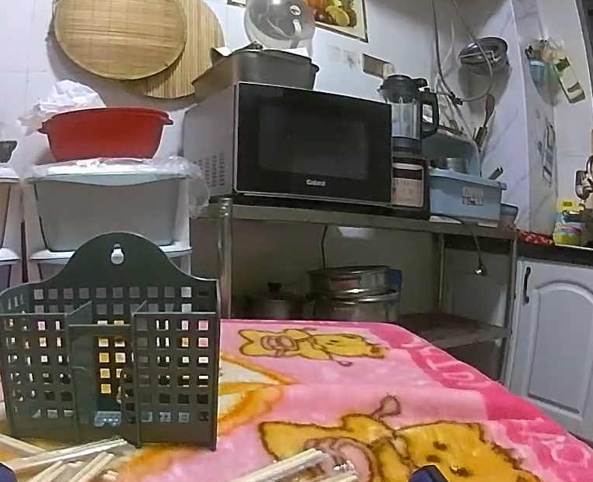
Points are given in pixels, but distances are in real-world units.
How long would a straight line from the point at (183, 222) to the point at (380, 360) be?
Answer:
about 573 mm
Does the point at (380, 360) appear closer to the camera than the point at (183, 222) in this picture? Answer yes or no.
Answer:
yes
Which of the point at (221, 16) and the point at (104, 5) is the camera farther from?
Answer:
the point at (221, 16)
